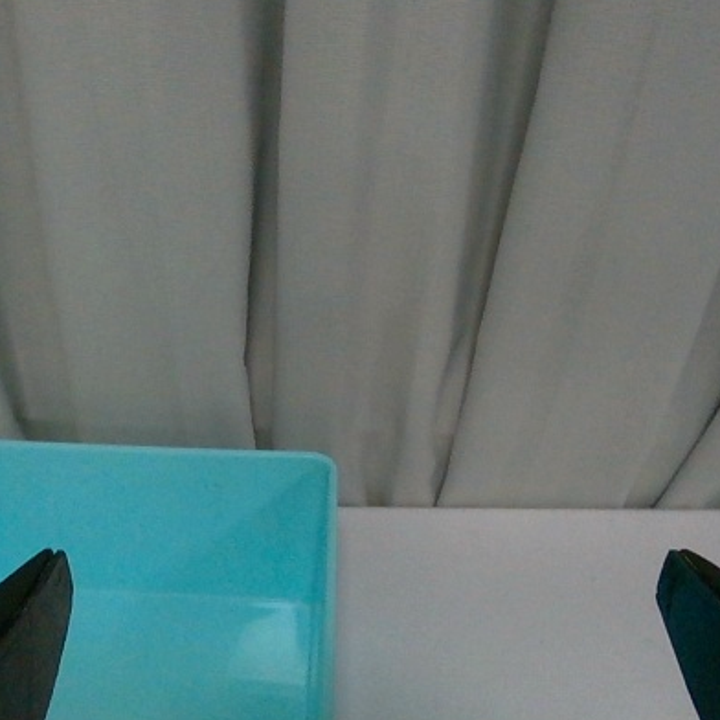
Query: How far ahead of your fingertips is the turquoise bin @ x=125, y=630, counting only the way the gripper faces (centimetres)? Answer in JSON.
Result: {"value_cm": 21.6}
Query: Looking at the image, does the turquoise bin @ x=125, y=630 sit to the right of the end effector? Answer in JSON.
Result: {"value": false}
